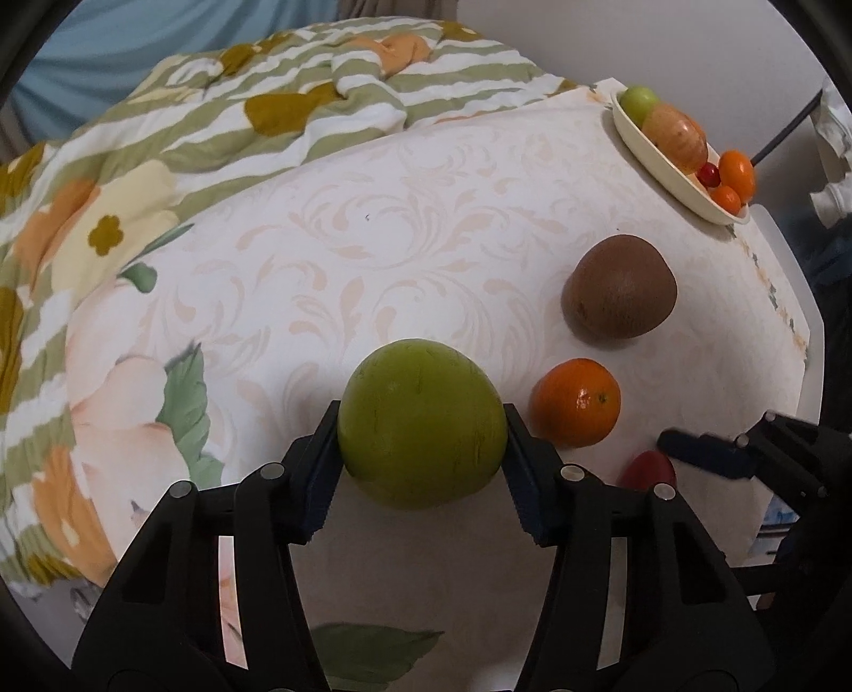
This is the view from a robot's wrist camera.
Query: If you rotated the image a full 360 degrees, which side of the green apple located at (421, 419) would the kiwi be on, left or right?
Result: Right
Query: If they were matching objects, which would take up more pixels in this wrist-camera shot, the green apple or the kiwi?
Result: The green apple
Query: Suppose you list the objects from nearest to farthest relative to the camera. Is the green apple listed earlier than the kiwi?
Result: Yes
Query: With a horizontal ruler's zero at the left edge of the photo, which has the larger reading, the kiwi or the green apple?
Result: The kiwi
